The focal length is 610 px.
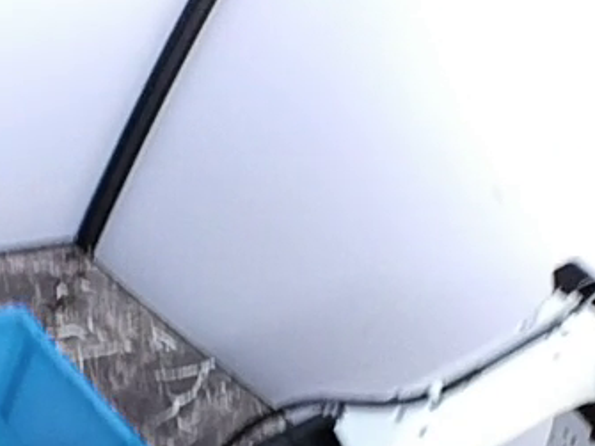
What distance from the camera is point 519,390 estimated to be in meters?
0.334

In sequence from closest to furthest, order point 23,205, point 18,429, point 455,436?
point 455,436 < point 18,429 < point 23,205

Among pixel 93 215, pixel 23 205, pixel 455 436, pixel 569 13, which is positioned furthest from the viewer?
pixel 93 215

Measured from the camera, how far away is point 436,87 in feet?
2.488

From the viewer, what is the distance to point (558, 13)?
0.689 metres

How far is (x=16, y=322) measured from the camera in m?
0.492

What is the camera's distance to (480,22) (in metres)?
0.729

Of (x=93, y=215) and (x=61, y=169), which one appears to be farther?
(x=93, y=215)

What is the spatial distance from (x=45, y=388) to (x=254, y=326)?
43.0 centimetres

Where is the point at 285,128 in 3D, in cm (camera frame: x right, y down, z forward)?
(-1.7, -13.1, 84.4)

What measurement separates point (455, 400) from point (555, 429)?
0.164 meters

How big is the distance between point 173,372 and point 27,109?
0.386 m

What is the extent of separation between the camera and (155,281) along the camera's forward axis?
3.101 feet

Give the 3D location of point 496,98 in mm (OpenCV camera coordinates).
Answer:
(248, -158, 729)

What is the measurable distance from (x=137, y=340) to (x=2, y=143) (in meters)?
0.311

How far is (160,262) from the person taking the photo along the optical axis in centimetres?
93.9

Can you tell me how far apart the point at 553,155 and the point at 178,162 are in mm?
538

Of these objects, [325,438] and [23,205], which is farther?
[23,205]

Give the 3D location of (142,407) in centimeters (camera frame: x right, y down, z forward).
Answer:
(-17.4, 20.7, 65.0)

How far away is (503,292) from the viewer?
0.737 metres

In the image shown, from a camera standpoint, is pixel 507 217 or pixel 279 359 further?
pixel 279 359

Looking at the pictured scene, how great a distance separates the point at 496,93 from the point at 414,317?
0.307 meters

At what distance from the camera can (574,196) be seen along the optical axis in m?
0.695
